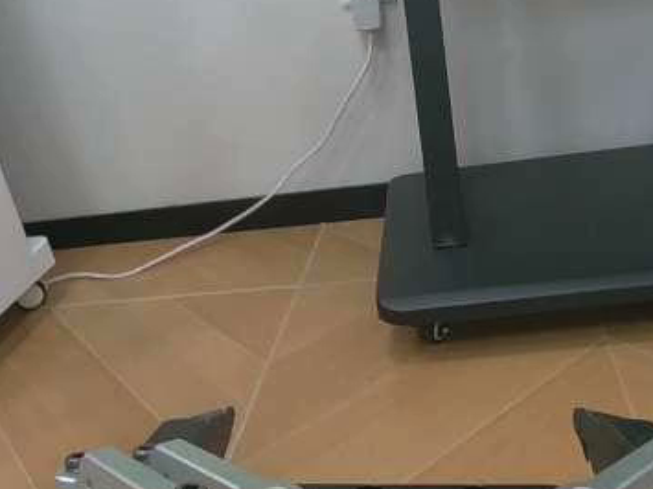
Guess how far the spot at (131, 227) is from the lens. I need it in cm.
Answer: 132.0 cm
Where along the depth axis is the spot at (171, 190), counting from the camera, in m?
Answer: 1.286 m
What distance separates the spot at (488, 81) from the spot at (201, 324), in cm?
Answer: 56.9 cm
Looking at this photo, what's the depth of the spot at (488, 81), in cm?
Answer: 111.2 cm
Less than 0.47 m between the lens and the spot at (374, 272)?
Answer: Nope
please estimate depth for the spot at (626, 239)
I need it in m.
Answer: 0.812 m
